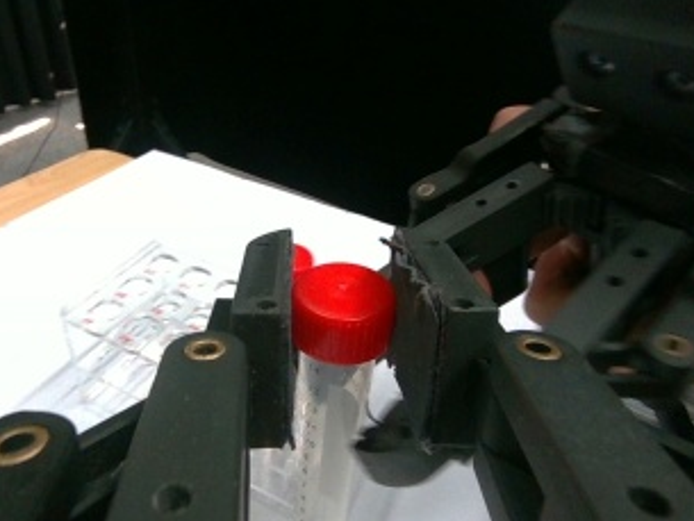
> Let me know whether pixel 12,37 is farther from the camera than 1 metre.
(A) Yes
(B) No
(A) Yes
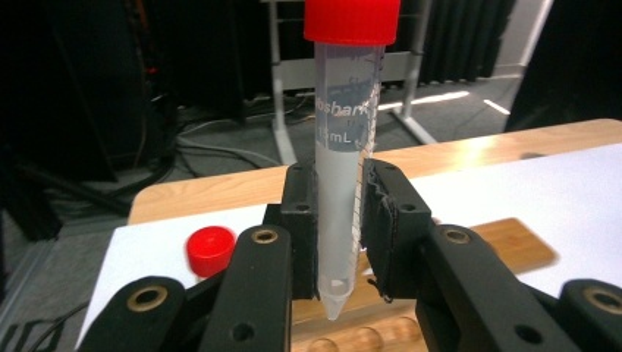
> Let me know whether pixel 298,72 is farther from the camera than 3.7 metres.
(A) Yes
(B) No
(B) No
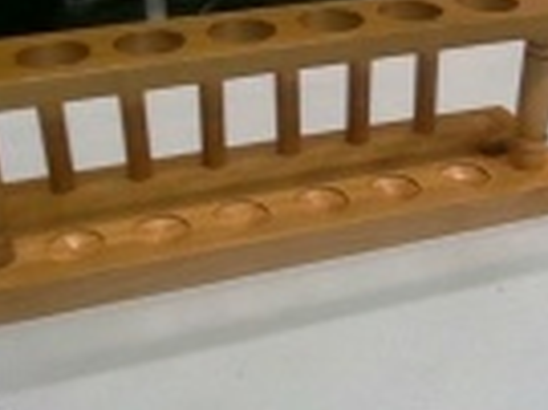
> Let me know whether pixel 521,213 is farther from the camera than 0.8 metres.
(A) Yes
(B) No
(B) No
